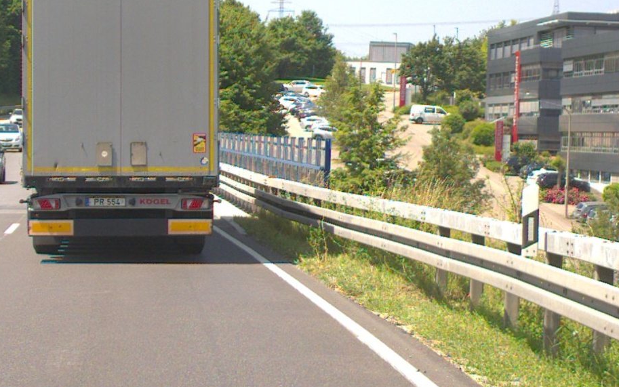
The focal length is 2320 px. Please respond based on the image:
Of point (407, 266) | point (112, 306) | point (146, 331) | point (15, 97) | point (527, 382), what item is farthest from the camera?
point (15, 97)

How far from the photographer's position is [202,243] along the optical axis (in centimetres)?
3171

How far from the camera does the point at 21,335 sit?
61.3 feet

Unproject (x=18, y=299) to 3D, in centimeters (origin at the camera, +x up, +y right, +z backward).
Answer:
(-104, -289, -2301)

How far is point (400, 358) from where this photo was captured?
56.0 feet

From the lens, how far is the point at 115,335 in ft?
61.7

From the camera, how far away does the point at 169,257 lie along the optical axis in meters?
31.3

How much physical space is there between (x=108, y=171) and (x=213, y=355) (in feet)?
41.1

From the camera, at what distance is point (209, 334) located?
19.0m

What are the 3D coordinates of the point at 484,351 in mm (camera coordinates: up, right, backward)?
(-1214, 1354, -18062)

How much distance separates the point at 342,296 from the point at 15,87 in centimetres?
696

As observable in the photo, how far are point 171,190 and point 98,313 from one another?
38.2 ft

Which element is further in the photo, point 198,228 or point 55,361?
point 198,228

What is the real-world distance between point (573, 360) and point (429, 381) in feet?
8.09

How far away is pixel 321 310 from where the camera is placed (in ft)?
72.1

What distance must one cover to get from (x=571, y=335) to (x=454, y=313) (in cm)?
319

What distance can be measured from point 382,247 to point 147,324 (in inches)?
339

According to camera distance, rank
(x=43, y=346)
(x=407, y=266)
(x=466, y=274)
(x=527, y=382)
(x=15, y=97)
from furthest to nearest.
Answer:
1. (x=15, y=97)
2. (x=407, y=266)
3. (x=466, y=274)
4. (x=43, y=346)
5. (x=527, y=382)

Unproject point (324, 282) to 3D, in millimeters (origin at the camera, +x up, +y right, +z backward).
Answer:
(-983, 162, -25725)

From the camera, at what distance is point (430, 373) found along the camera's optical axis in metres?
16.0

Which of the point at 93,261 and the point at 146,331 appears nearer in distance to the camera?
the point at 146,331

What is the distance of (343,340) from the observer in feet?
61.6

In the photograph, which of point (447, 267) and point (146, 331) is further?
point (447, 267)
